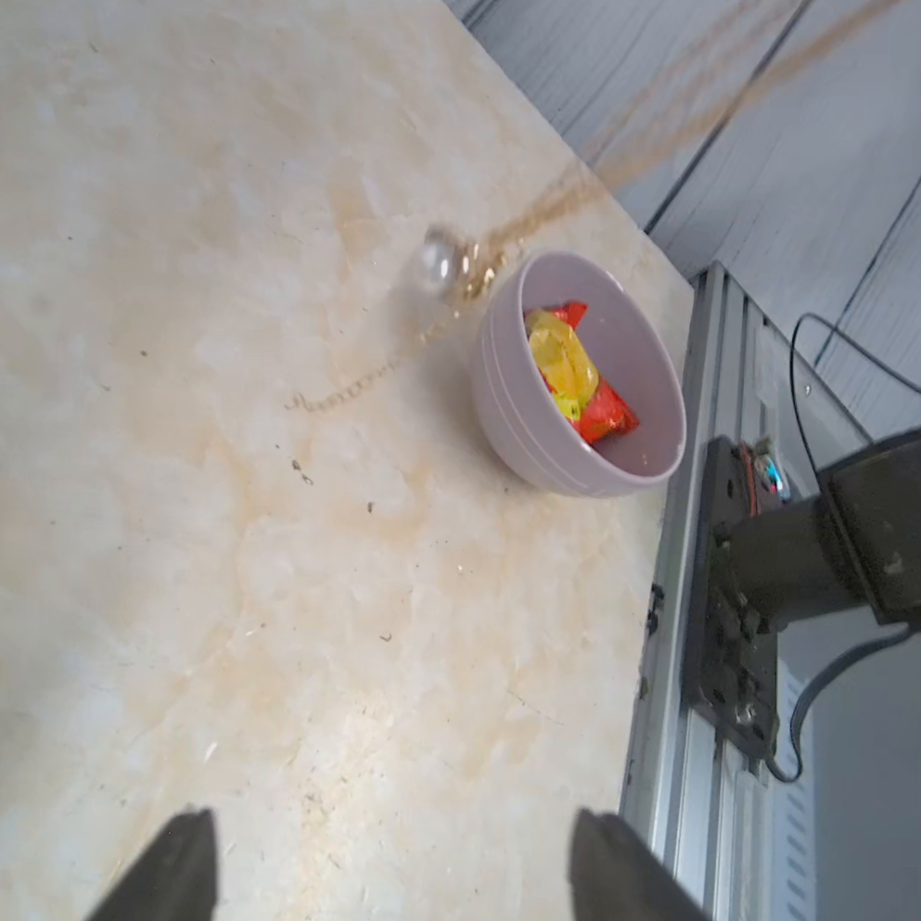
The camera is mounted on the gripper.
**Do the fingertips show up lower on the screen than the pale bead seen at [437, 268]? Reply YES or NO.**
YES.

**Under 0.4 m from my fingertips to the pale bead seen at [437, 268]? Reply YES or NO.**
YES

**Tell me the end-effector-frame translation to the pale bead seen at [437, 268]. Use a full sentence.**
The hand-frame displacement from the fingertips to the pale bead seen at [437, 268] is 3.5 cm to the right, 2.8 cm up and 29.1 cm forward.

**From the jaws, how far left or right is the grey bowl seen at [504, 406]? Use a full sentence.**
Lining my fingers up with the grey bowl seen at [504, 406] takes a sideways move of 5.6 cm to the right.

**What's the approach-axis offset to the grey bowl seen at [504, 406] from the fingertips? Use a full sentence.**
To be level with the grey bowl seen at [504, 406], the gripper must still advance 19.3 cm.

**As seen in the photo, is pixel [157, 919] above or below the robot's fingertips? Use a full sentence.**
In the photo, pixel [157, 919] is below the robot's fingertips.

